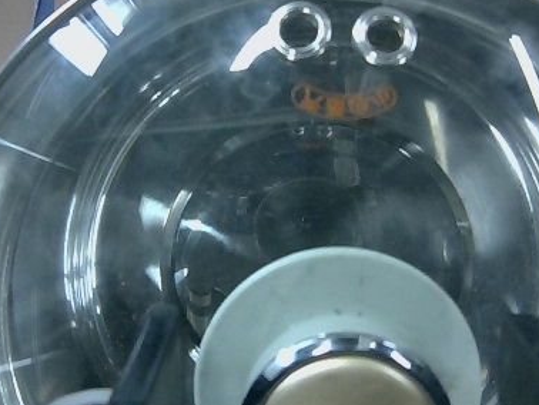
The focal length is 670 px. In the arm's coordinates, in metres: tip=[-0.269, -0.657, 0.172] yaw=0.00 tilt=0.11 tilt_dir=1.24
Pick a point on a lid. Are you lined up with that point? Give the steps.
Lid: at (267, 93)
Where the gripper would land: (340, 346)
Offset right in the picture ≈ -0.016 m
Offset up in the picture ≈ 0.060 m
Picture right, in the arm's axes = (cos(yaw), sin(yaw)) = (cos(0.00), sin(0.00)) = (1.000, 0.000)
Picture up, in the arm's axes = (-sin(yaw), cos(yaw)) = (0.000, 1.000)
Move = offset right × picture right + offset up × picture up = -0.016 × (1.000, 0.000) + 0.060 × (0.000, 1.000) = (-0.016, 0.060) m
Goal = tip + move = (-0.269, -0.657) + (-0.016, 0.060) = (-0.285, -0.597) m
Length of the move = √((-0.016)² + 0.060²) = 0.062 m
Lined up (within 0.02 m)? 0.062 ≥ 0.02, so no
